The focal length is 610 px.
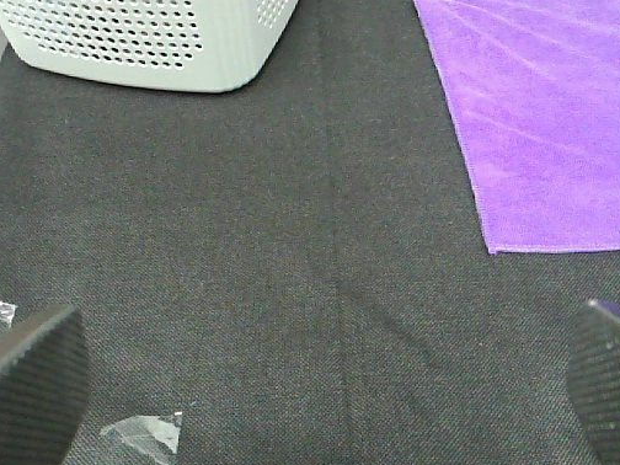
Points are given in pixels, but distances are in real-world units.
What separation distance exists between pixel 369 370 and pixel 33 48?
38.3 centimetres

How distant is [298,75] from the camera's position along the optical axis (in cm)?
53.3

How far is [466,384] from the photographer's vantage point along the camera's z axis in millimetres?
369

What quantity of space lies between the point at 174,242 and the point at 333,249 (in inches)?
4.49

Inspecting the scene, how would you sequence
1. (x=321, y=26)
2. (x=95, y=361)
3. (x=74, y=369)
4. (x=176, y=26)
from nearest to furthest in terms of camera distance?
(x=74, y=369) < (x=95, y=361) < (x=176, y=26) < (x=321, y=26)

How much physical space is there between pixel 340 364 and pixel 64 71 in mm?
353

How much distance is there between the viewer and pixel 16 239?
0.447m

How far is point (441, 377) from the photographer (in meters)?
0.373

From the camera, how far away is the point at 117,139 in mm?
499

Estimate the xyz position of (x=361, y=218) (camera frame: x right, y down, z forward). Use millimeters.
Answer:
(37, -10, 442)

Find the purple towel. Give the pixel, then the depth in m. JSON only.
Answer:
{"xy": [578, 105], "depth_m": 0.494}

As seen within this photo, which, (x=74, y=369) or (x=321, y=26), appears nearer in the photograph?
(x=74, y=369)

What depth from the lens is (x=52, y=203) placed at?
1.524ft

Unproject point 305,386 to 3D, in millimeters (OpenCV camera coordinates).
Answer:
(-2, 92, 374)

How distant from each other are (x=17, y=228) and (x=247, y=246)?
0.169 m

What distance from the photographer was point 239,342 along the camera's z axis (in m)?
0.393

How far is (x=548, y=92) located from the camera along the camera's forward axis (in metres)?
0.504

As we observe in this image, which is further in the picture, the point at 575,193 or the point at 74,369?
the point at 575,193
